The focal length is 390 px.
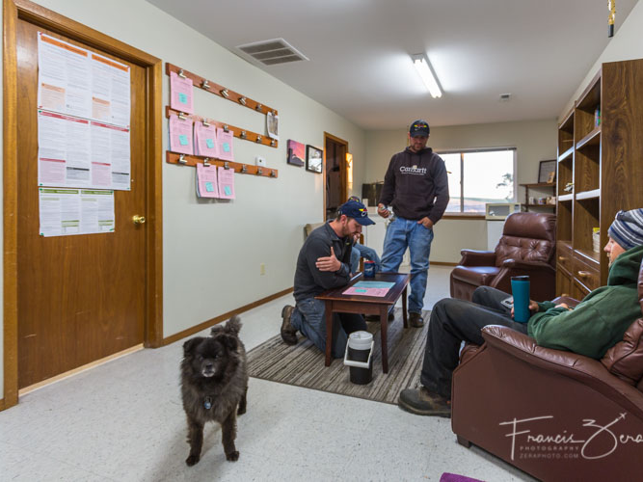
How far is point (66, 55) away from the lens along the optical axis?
2.25m

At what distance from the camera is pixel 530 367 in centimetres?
128

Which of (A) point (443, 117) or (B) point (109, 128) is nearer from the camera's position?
(B) point (109, 128)

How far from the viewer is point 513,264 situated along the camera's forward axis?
3.26 metres

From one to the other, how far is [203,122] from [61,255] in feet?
4.88

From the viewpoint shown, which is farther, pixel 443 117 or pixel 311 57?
pixel 443 117

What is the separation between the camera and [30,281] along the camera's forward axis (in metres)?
2.13

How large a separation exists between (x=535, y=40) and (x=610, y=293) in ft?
9.95

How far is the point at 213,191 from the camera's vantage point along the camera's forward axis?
10.8ft

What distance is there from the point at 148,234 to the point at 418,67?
9.77ft

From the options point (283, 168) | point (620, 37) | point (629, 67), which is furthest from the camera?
point (283, 168)

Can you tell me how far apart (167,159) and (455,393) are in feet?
7.98

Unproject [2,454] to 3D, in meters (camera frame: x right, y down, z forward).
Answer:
(-1.27, 0.85, 1.58)

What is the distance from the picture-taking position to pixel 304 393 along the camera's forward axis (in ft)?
6.83

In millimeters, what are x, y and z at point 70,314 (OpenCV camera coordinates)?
(-1473, 434, 2331)

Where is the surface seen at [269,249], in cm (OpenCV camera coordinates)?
(-55, 9, 419)

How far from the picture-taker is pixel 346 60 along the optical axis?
3.78m

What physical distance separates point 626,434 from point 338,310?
1.42 meters

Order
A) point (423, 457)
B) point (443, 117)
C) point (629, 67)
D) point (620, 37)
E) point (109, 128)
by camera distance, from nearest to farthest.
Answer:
point (423, 457)
point (629, 67)
point (109, 128)
point (620, 37)
point (443, 117)

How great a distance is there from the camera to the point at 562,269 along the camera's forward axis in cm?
311

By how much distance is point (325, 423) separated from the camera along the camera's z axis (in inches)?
70.3

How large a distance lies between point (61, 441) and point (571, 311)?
2037 millimetres

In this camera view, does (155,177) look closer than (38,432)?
No
